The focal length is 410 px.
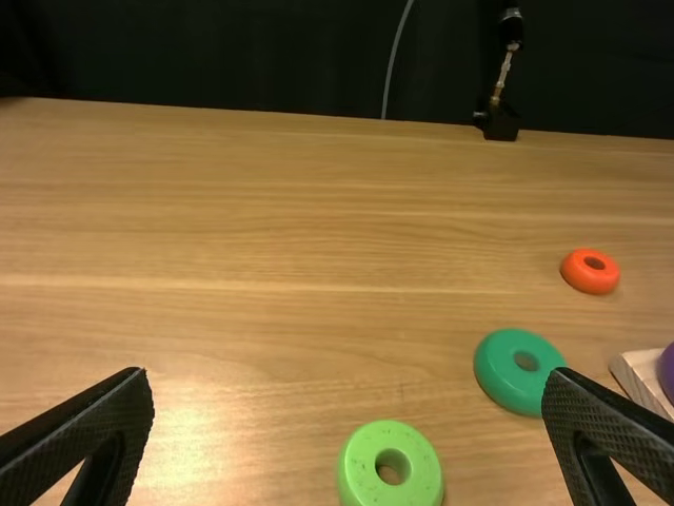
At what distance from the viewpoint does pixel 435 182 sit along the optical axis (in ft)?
1.514

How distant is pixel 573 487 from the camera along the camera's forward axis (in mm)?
72

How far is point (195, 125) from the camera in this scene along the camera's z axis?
20.57 inches

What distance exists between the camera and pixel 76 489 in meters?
0.063

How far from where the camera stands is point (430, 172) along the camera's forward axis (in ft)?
1.570

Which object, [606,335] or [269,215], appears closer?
[606,335]

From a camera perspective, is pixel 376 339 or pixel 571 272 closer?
pixel 376 339

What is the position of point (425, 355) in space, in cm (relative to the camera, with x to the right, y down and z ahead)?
(5.7, 7.0, 27.4)

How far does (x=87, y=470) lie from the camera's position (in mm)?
65

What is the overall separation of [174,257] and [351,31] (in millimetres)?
464

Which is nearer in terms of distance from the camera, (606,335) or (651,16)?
(606,335)

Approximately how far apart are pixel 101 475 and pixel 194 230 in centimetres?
30.8

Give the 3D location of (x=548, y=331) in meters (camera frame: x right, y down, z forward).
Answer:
(0.152, 0.059, 0.300)

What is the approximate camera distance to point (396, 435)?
0.682 ft

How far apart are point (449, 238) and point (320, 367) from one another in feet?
0.606

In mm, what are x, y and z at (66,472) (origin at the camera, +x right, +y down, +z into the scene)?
(-39, 32, 59)

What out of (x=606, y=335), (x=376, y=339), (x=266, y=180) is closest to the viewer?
(x=376, y=339)

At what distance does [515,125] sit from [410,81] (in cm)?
19.3

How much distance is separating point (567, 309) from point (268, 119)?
42.5 cm

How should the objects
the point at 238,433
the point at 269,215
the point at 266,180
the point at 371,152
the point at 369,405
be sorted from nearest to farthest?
the point at 238,433, the point at 369,405, the point at 269,215, the point at 266,180, the point at 371,152

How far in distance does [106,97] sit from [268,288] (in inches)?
21.76

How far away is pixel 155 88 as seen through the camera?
2.143ft

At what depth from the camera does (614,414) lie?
0.213ft
